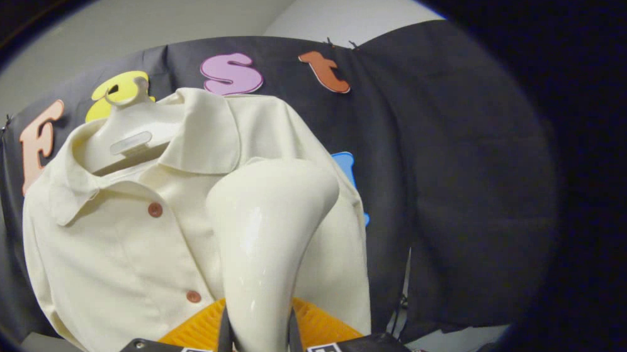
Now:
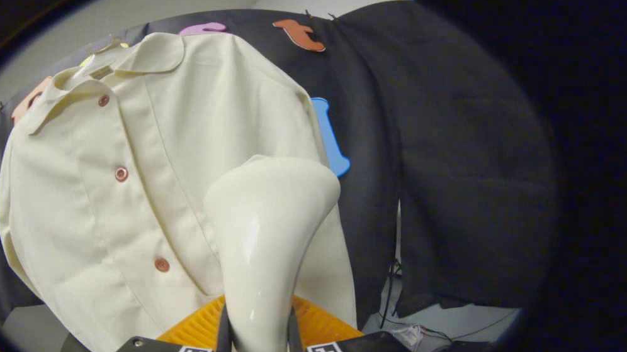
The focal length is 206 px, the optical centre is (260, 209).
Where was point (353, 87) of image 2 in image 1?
[375, 133]
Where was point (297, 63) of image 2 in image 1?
[322, 107]
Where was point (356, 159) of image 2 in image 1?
[376, 210]
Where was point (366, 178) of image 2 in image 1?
[383, 228]
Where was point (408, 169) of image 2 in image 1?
[421, 214]
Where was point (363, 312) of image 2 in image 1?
hidden
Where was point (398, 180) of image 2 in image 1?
[411, 225]
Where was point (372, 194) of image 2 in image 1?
[387, 242]
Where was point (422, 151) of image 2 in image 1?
[436, 197]
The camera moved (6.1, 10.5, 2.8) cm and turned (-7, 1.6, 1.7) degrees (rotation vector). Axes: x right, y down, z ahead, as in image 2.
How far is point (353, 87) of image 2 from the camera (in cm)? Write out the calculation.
Same point in image 1: (375, 133)
Lens distortion: too large to triangulate
Depth by eye: about 59.2 cm
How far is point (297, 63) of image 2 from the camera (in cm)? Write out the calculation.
Same point in image 1: (322, 107)
Lens distortion: too large to triangulate
Depth by eye: about 57.2 cm
